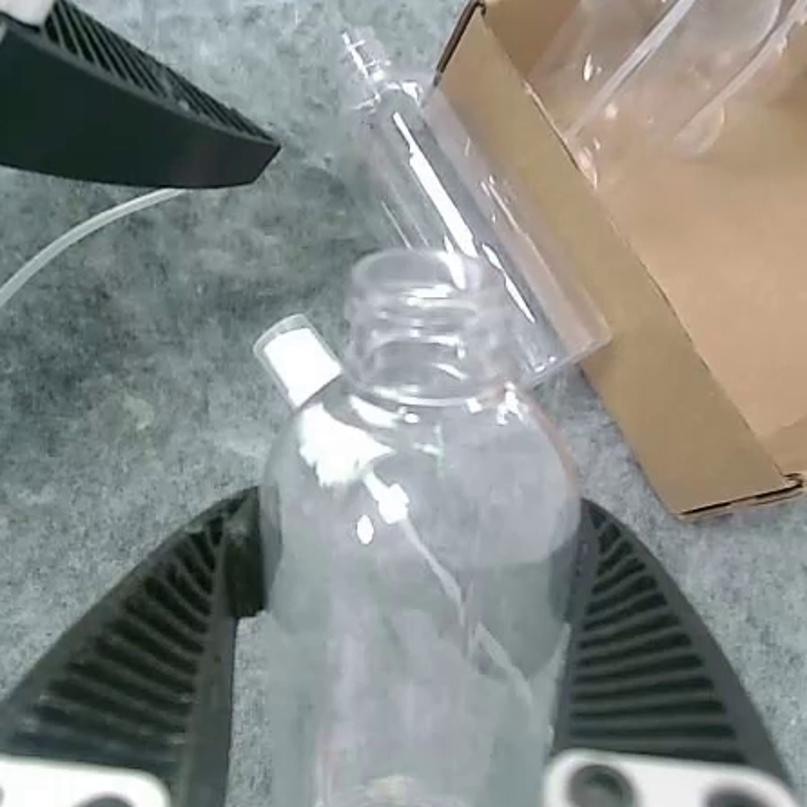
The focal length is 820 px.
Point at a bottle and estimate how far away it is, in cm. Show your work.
Pixel: (419, 492)
Endpoints: (264, 538), (574, 532)
Span in pixels = √((574 − 264)² + (538 − 532)²) = 310 px
Physical span ≈ 4.7 cm
Depth = focal length × physical span / span in pixels = 820 × 4.7 / 310 = 12.4 cm
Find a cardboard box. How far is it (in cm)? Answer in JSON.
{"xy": [769, 274], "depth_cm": 28.4}
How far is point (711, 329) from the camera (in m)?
0.27
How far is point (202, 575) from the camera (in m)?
0.11
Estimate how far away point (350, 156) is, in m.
0.25
